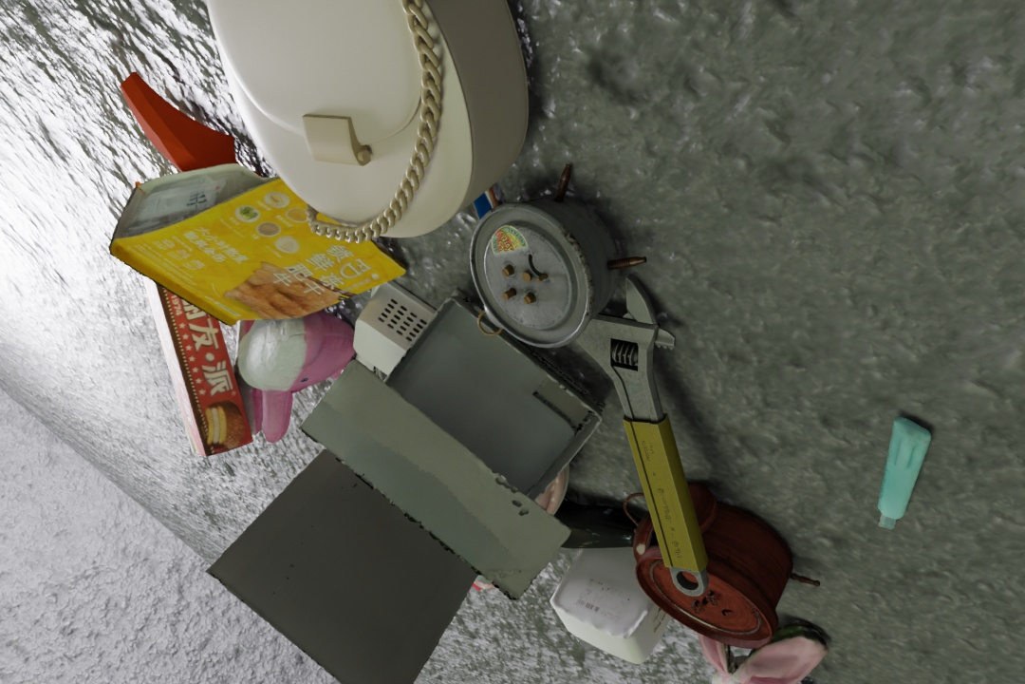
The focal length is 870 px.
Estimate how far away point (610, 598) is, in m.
0.825
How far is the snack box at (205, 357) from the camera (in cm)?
102.2
